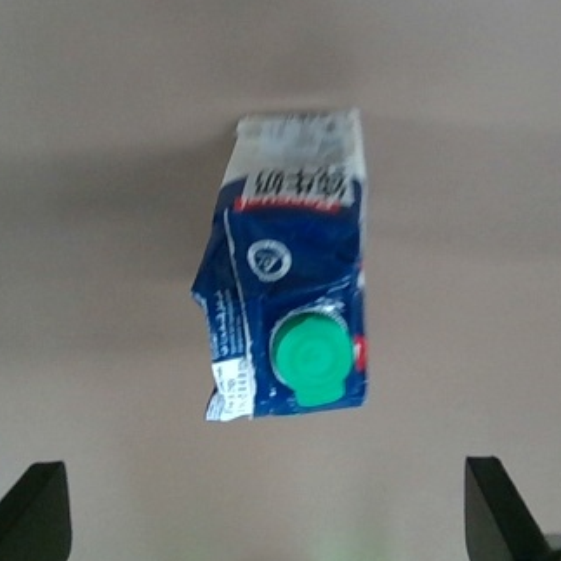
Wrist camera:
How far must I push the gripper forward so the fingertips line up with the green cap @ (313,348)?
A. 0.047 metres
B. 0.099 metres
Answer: B
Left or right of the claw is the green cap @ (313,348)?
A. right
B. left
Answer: A
